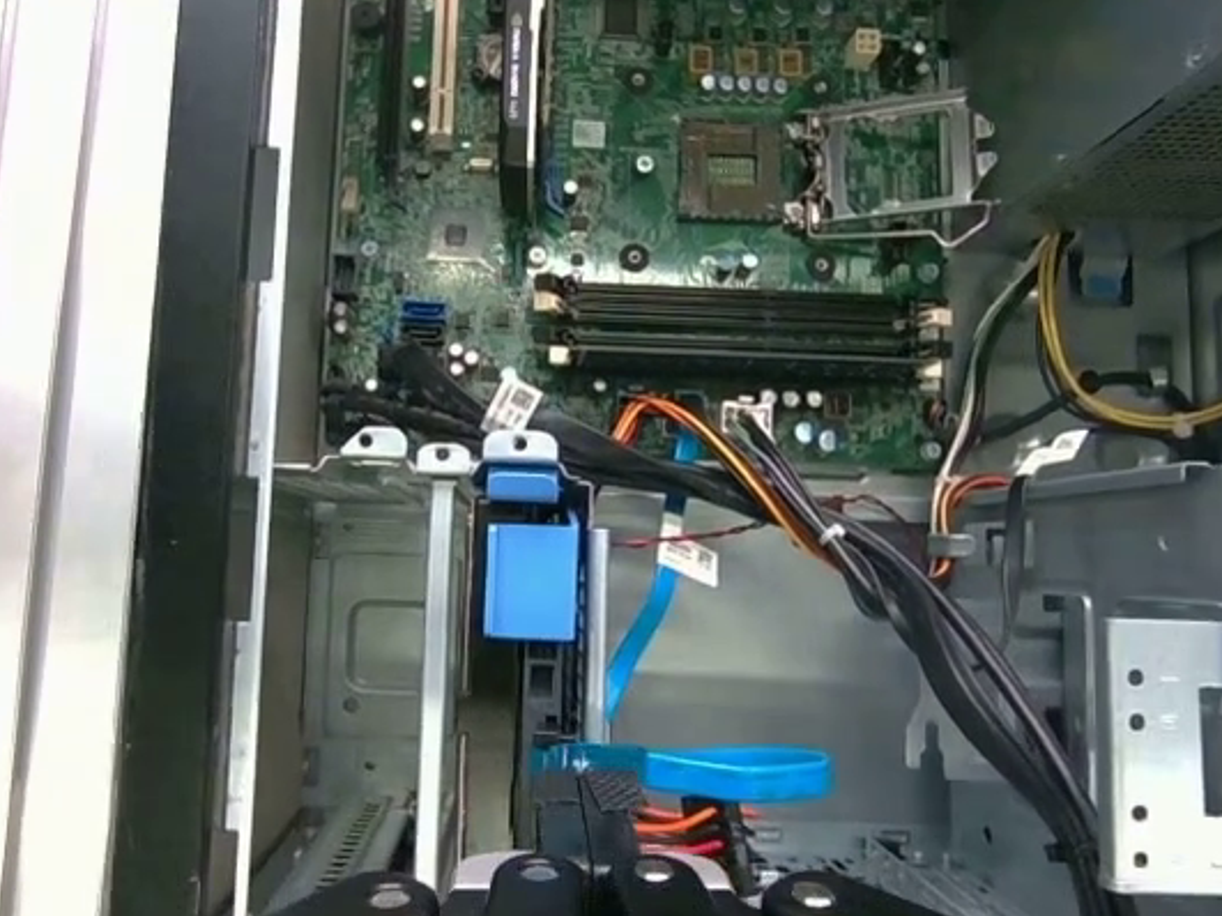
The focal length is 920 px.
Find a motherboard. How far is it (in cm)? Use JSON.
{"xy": [597, 79], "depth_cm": 37.9}
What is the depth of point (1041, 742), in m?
0.25
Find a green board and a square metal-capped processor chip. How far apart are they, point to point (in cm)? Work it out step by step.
Green board: pixel (769, 17), depth ≈ 38.0 cm
Square metal-capped processor chip: pixel (728, 159), depth ≈ 37.3 cm
Difference across the image ≈ 6.6 cm
Depth difference = 38.0 − 37.3 = 0.7 cm
Total distance = √(difference across the image² + depth difference²) = √(6.6² + 0.7²) = 6.6 cm
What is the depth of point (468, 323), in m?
0.36
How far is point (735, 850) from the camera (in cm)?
21.7
